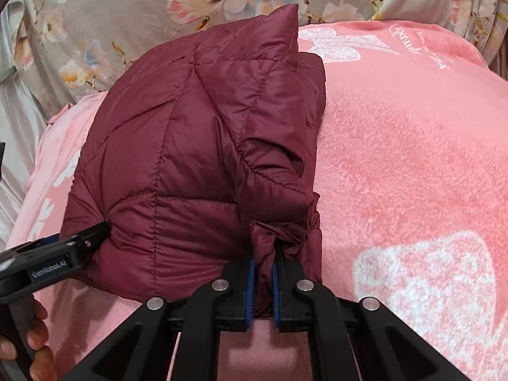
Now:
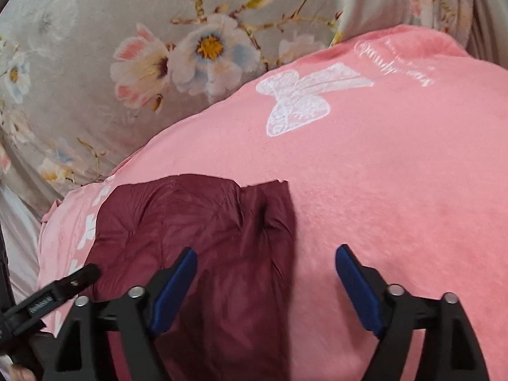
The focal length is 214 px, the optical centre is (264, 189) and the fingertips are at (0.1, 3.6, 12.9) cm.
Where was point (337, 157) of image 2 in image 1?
[363, 82]
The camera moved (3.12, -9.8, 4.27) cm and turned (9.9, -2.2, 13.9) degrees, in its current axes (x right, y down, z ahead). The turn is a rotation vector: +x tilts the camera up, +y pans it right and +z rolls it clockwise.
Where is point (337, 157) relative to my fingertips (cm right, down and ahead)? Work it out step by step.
In image 1: (363, 82)
Lens distortion: too large to triangulate
Estimated depth ≈ 22.1 cm
Right of the camera ≈ 7.9 cm
Down from the camera ≈ -3.4 cm
Offset = (right, down, depth) - fingertips = (7.9, -3.4, 22.1) - (0.1, 3.6, 12.9) = (7.8, -7.0, 9.2) cm
Between the fingers? no
